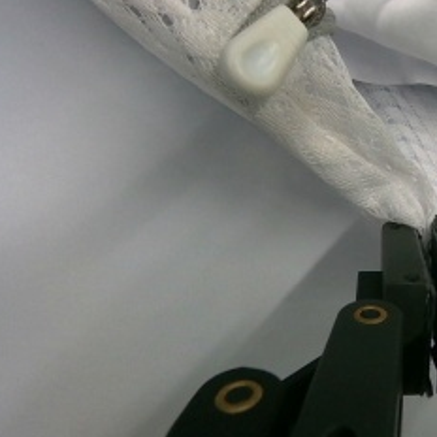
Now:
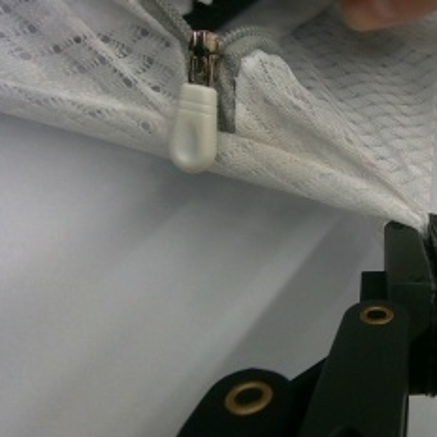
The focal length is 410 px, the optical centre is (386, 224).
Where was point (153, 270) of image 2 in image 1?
[196, 209]
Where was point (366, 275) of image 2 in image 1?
on the gripper
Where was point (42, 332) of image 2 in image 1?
[80, 265]
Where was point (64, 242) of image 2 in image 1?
[104, 172]
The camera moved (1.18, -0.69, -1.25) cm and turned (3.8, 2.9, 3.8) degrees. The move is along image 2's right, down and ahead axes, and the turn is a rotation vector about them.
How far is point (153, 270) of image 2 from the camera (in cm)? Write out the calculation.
In image 1: (196, 209)
Lens distortion: small
With the camera's turn undone = (196, 209) rotated by (-3.8, -2.9, -3.8) degrees = (170, 250)
Parallax in y = 250 - 270 = -20 px
Pixels from centre = 250 - 224 = 26 px
Depth = (focal length * move down - pixels from centre * move ahead) / parallax = (410 * (-0.69) - 26 * (-1.25)) / (-20) = (-282.9 - (-32.5)) / (-20) = -250.4 / (-20) = 12.5 cm
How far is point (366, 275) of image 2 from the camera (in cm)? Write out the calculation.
In image 1: it moves with the camera, so can't triangulate
Depth ~ 8.9 cm
